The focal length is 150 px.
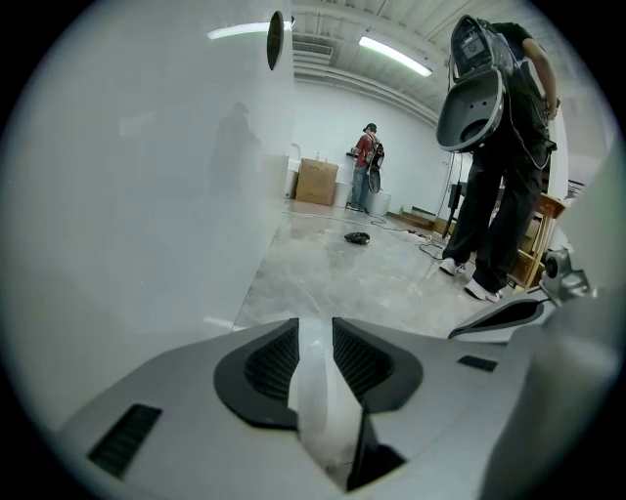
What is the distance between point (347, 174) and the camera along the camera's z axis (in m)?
2.629

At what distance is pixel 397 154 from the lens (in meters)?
2.482

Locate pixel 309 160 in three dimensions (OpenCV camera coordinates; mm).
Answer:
(-52, -1268, 1938)

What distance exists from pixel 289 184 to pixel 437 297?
2195 millimetres

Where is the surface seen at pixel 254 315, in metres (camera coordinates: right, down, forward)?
(-0.099, 0.114, 0.227)

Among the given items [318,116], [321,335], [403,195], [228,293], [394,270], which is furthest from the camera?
[403,195]

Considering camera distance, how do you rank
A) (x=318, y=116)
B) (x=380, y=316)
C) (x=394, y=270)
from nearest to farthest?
(x=380, y=316)
(x=394, y=270)
(x=318, y=116)

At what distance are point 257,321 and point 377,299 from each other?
26.7 centimetres

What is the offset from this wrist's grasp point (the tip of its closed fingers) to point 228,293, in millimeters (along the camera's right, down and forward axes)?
(-123, 8, 70)

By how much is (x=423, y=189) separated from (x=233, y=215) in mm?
3853

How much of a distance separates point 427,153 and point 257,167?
13.019ft

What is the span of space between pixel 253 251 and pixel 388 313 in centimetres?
31.8

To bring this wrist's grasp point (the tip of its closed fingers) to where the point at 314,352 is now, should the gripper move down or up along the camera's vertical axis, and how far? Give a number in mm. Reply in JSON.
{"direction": "down", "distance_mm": 98}

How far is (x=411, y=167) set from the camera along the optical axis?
2.570 metres

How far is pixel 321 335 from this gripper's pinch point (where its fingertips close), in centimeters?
14.0

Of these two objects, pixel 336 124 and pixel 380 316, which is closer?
pixel 380 316

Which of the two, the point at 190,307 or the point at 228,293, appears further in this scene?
the point at 228,293

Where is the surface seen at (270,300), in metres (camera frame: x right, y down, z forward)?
(-0.082, 0.100, 0.268)

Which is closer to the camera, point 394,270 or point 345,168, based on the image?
point 394,270

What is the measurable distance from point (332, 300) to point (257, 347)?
0.252 m

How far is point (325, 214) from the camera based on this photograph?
1.304 metres

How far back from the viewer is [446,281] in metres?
0.477

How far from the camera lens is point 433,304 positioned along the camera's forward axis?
1.094 ft

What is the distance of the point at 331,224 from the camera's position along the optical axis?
38.64 inches

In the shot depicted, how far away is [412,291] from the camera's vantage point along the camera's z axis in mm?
381

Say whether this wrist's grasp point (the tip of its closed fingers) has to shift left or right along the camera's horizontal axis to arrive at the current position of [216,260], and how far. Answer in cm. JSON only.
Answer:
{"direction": "left", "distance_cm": 11.0}

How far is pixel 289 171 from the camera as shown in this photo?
2016 millimetres
